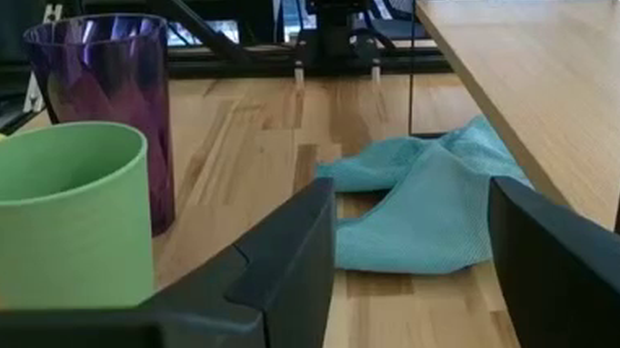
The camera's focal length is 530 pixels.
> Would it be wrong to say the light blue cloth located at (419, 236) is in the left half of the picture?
yes
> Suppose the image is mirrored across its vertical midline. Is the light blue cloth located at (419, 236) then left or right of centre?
left
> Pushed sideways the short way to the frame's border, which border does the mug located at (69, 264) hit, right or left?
left
